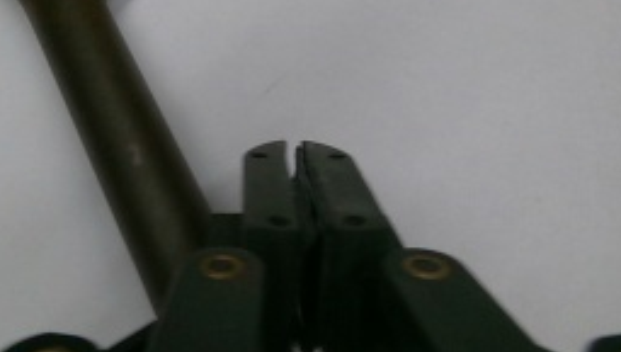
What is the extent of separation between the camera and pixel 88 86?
0.379ft

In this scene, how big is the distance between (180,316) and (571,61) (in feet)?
0.39

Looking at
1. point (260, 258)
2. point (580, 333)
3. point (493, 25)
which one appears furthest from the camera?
point (493, 25)

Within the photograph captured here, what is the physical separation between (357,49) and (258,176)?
5.6 centimetres

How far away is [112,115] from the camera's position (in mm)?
113

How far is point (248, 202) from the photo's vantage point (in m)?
0.08

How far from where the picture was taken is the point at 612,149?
0.427 feet

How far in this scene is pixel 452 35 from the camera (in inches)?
5.44

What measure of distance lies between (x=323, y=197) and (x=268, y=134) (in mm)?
43

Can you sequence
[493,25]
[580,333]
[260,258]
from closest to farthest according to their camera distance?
[260,258]
[580,333]
[493,25]

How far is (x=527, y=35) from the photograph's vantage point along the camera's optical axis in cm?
14.0

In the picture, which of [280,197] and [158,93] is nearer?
[280,197]

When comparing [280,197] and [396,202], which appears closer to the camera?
[280,197]

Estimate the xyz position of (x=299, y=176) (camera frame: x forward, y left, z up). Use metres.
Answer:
(0.100, 0.002, 0.000)

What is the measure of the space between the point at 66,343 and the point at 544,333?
3.77 inches

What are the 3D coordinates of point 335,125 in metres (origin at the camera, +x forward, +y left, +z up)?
(0.127, -0.006, 0.012)

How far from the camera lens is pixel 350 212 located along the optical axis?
0.08 m

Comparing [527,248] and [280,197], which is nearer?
[280,197]

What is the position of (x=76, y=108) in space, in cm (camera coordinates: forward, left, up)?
(11.6, 5.4, 1.6)

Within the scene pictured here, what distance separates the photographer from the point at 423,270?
74 millimetres

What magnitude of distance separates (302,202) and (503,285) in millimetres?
52

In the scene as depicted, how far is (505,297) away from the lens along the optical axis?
0.12m

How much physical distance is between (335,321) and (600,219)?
7.5 centimetres
